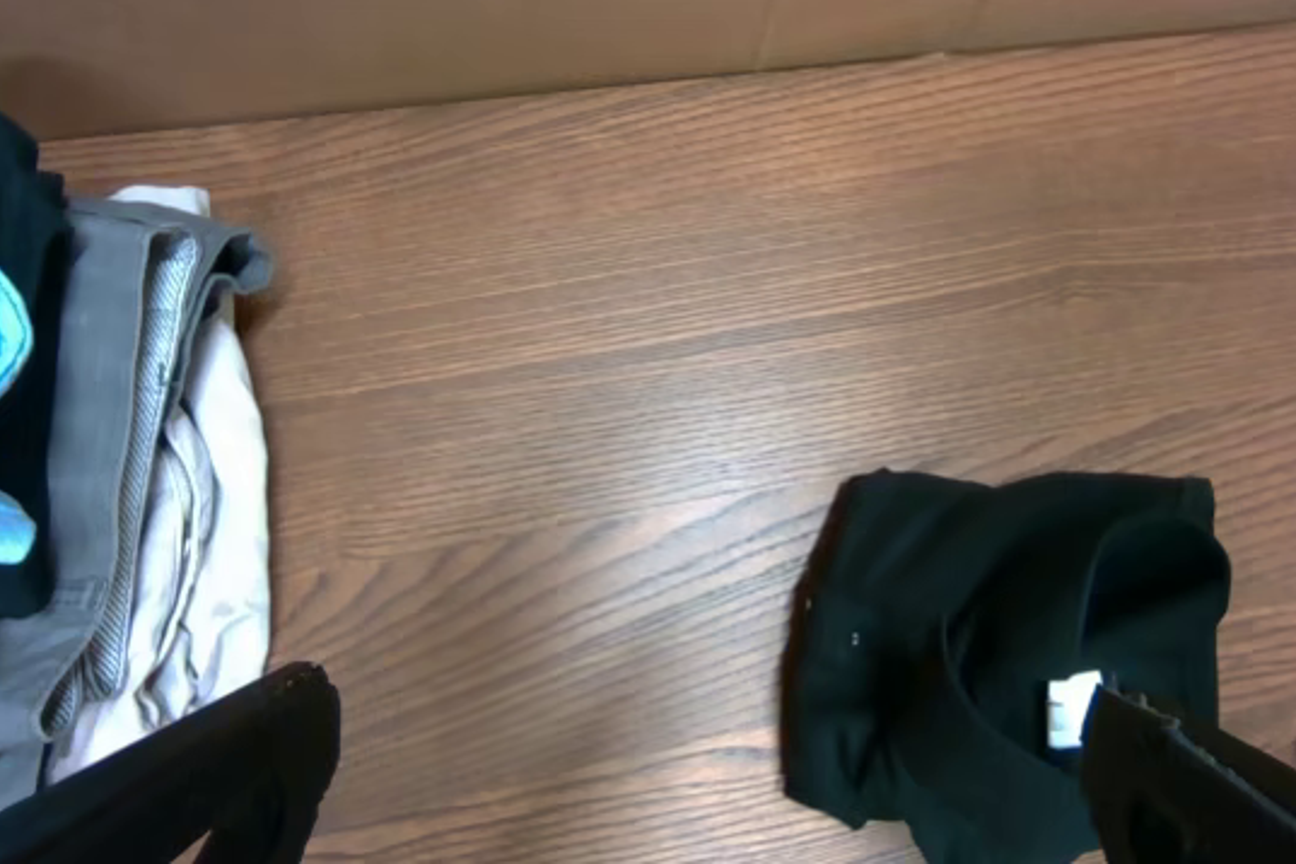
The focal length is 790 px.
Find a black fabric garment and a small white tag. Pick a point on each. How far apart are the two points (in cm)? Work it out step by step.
Black fabric garment: at (983, 590), depth ~ 38.3 cm
Small white tag: at (1067, 698), depth ~ 34.7 cm
Offset in the image plane ~ 4.8 cm
Depth offset = 38.3 - 34.7 = 3.6 cm
Distance = sqrt(offset in the image plane**2 + depth offset**2) = sqrt(4.8**2 + 3.6**2) = 6.0 cm
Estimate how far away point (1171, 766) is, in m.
0.08
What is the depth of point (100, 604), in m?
0.30
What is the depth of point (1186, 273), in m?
0.50
